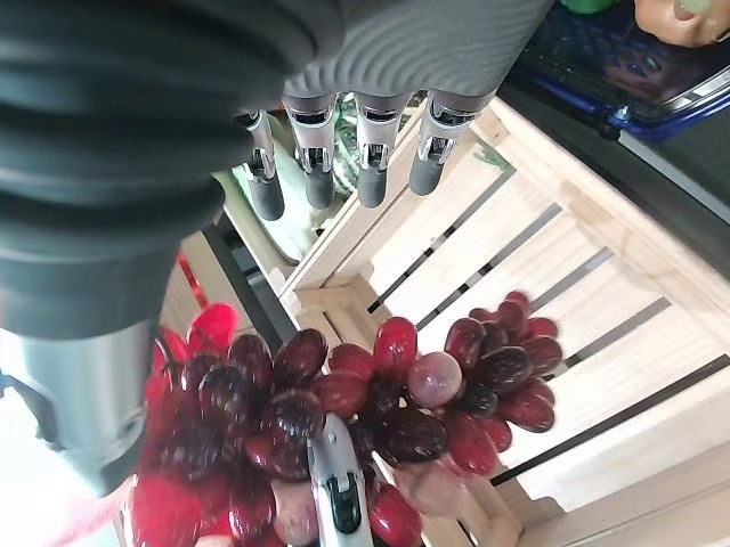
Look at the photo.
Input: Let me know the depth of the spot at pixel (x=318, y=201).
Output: 18.4cm
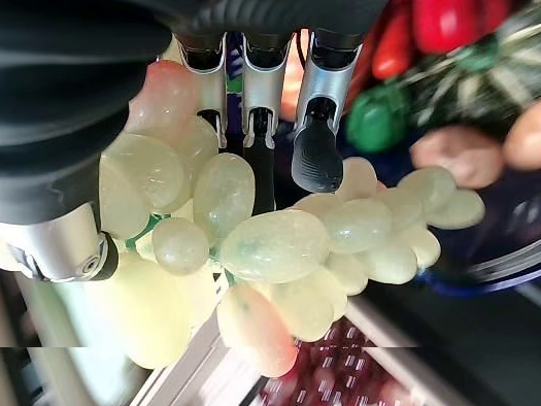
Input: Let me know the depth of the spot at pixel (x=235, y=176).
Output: 10.9cm
